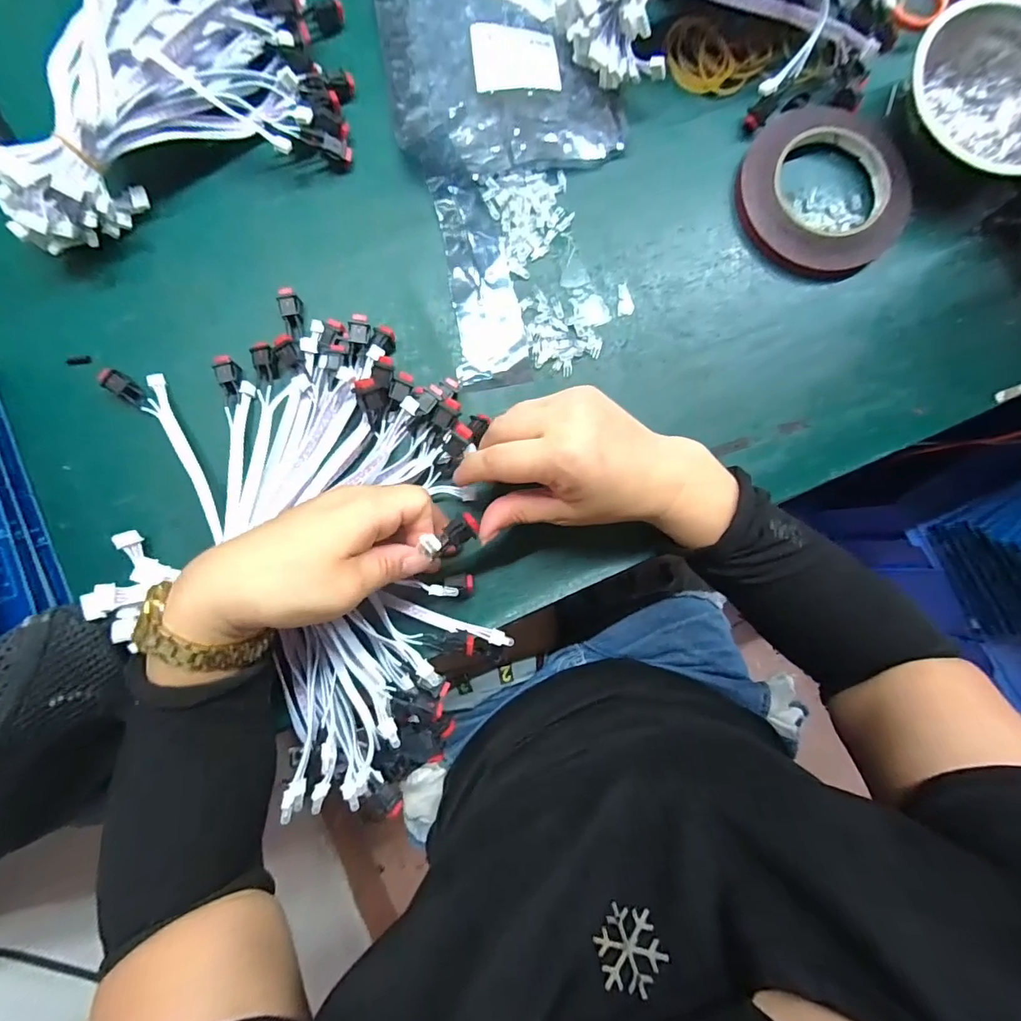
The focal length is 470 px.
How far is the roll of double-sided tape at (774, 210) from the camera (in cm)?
33.8
